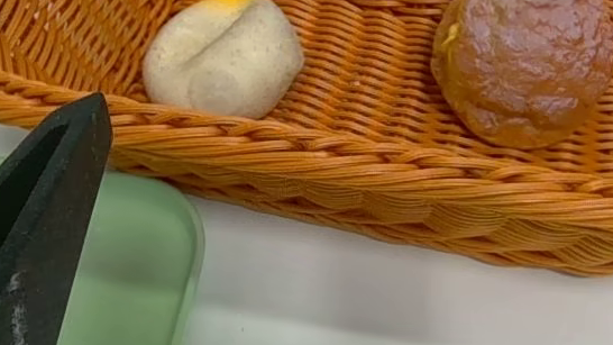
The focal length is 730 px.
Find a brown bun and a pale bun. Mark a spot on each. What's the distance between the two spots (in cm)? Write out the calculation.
Brown bun: at (524, 51), depth ≈ 28.2 cm
Pale bun: at (225, 53), depth ≈ 29.3 cm
Offset across the image ≈ 11.7 cm
Depth offset = 29.3 - 28.2 = 1.1 cm
Distance = sqrt(offset across the image^2 + depth offset^2) = sqrt(11.7^2 + 1.1^2) = 11.8 cm
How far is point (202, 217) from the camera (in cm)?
31.7
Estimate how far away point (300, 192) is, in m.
0.285
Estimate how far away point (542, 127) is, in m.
0.301
